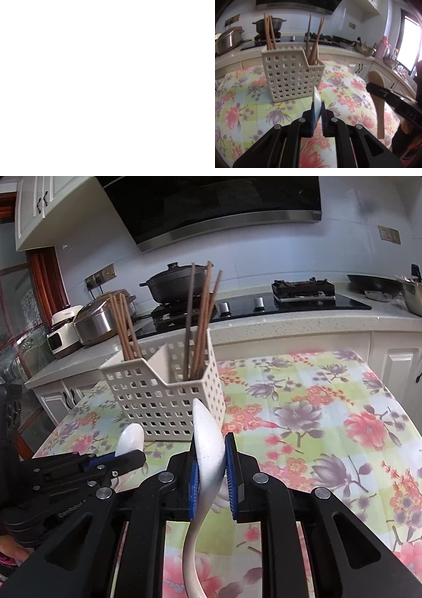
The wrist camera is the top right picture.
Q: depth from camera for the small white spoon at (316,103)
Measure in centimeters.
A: Roughly 11.0 centimeters.
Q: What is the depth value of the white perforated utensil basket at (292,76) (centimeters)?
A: Roughly 17.5 centimeters.
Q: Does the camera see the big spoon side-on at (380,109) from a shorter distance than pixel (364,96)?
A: Yes.
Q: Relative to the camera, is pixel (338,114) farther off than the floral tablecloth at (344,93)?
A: No.
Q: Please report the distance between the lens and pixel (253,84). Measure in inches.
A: Roughly 9.3 inches.
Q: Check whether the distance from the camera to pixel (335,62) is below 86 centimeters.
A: Yes.
